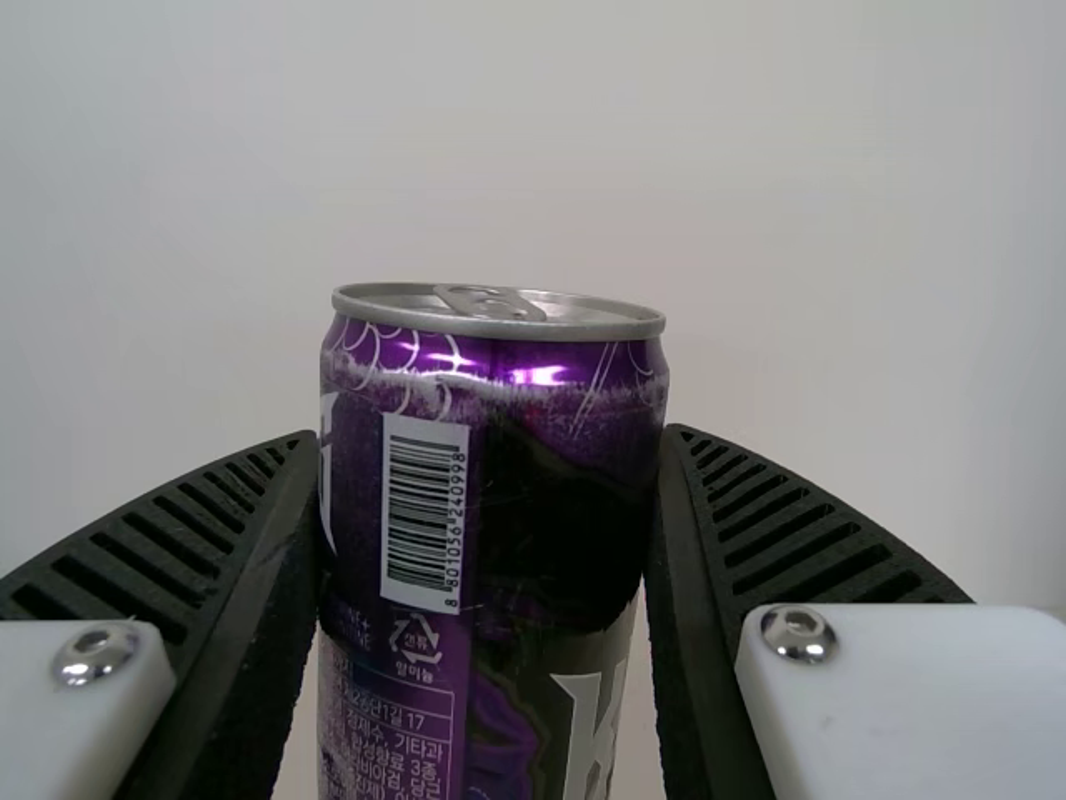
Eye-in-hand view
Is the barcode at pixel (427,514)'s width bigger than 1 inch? no
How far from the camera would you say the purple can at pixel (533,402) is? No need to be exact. approximately 3 inches
